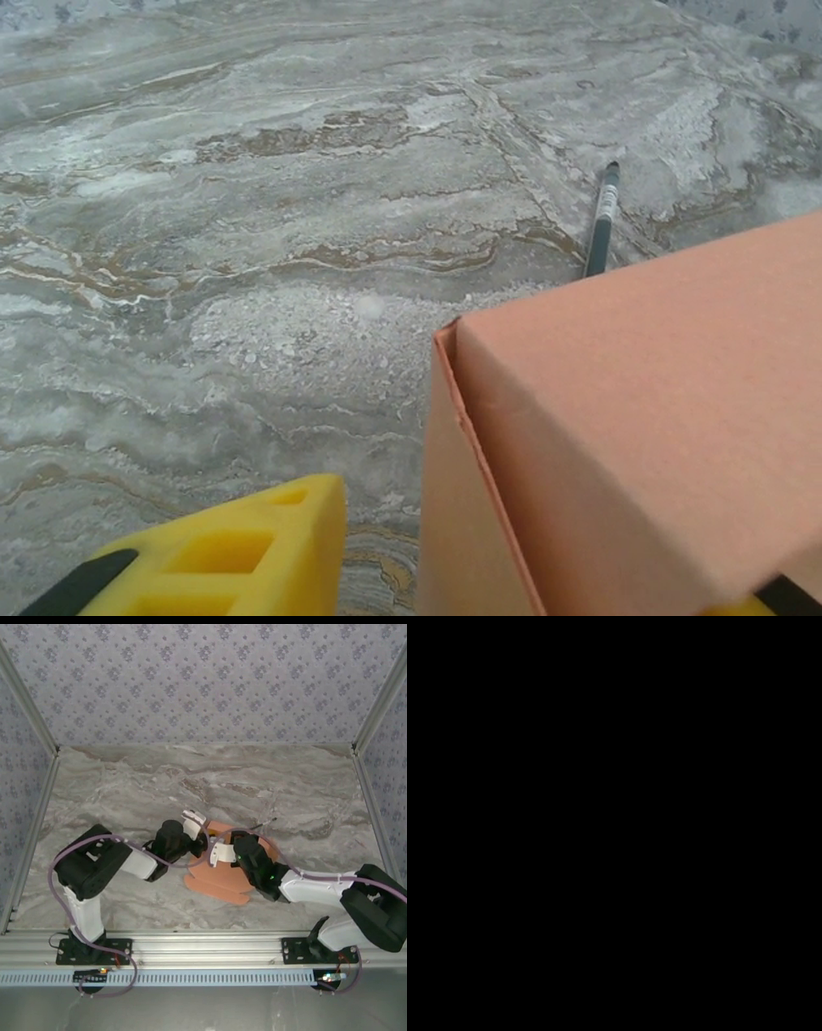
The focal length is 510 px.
**Question:** Compute the depth of the dark pen at (602, 221) in camera coordinates.
**Answer:** About 0.236 m

**Question:** Nearer to camera: the point at (140, 419), or the point at (272, 274)?
**Answer:** The point at (140, 419)

**Question:** What's the camera's distance to the point at (186, 309)?
**Answer:** About 0.189 m

**Question:** How far does the camera sit from the point at (192, 467)?
**Answer:** About 0.149 m

**Question:** The point at (39, 213) is further than the point at (80, 371) by how much?
**Answer:** About 0.050 m

**Question:** I'd like the distance from the camera to the point at (296, 427).
**Answer:** About 0.161 m

